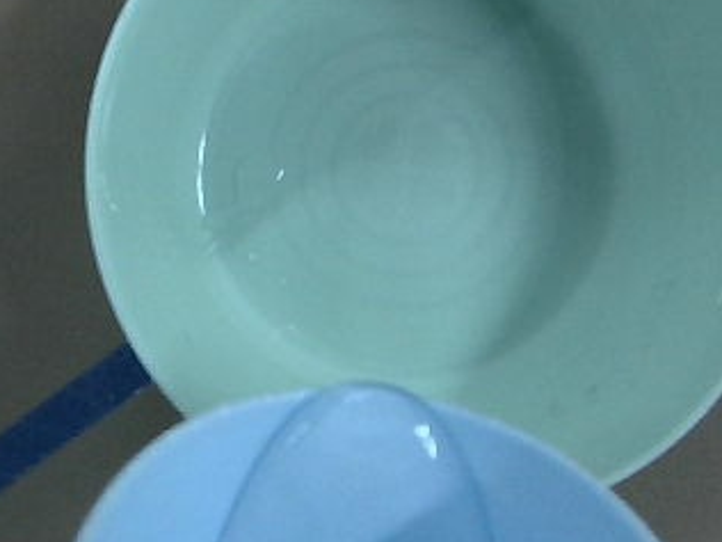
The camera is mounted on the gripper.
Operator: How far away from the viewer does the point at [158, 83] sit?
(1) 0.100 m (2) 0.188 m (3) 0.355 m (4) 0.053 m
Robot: 2
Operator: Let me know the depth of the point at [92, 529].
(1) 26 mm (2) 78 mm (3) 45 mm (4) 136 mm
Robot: 4
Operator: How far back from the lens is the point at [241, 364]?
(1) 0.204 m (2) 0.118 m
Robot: 1
